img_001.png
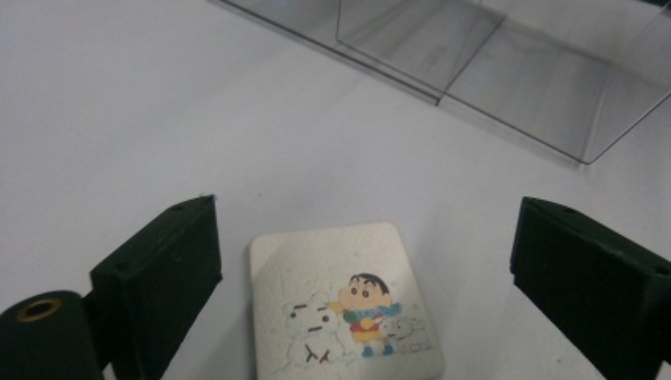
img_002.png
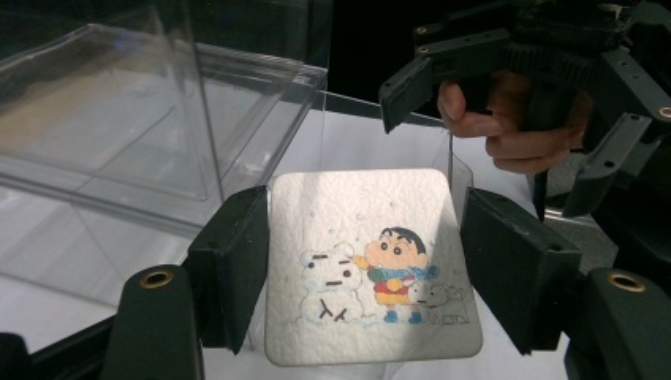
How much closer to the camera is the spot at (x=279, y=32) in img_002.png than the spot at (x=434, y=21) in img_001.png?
0.105 m
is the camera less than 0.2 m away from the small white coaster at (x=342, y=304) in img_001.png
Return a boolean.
true
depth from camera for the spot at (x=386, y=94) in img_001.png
0.203 m
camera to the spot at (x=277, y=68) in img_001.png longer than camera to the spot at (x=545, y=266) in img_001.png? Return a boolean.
true
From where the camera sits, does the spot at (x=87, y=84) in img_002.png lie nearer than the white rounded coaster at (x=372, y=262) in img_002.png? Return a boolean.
false
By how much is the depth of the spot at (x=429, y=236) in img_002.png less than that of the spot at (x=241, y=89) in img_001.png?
0.102 m
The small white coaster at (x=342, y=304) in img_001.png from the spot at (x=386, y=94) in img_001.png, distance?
0.132 m
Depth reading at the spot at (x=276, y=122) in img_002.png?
0.173 m
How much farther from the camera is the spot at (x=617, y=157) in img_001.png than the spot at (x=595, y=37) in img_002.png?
0.037 m
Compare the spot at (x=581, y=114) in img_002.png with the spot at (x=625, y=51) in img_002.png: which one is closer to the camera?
the spot at (x=625, y=51) in img_002.png
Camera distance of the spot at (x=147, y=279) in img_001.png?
0.063 m
